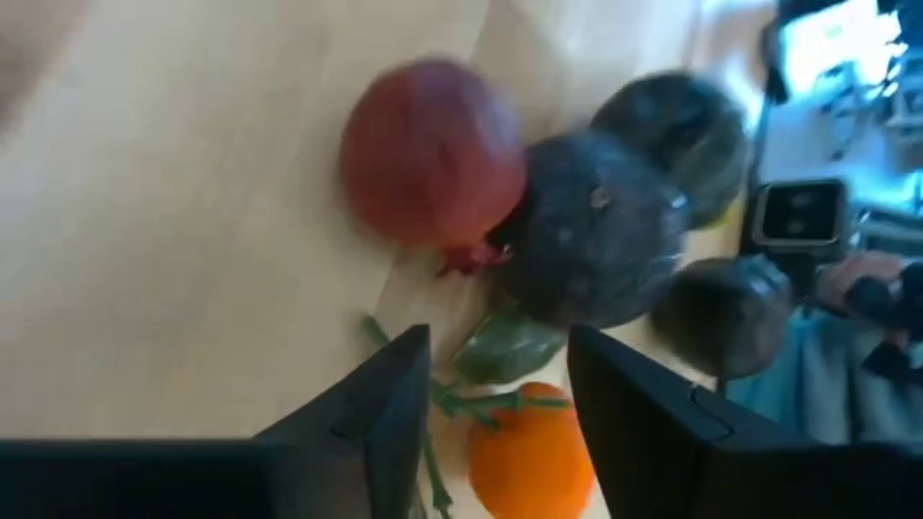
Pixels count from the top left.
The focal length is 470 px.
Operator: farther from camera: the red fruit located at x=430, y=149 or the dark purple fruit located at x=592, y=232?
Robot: dark purple fruit
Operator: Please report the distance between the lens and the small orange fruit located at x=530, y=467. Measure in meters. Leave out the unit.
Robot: 0.138
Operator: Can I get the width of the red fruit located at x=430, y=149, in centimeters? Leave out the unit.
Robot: 4.7
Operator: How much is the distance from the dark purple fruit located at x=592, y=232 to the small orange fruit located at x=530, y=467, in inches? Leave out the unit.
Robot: 2.8
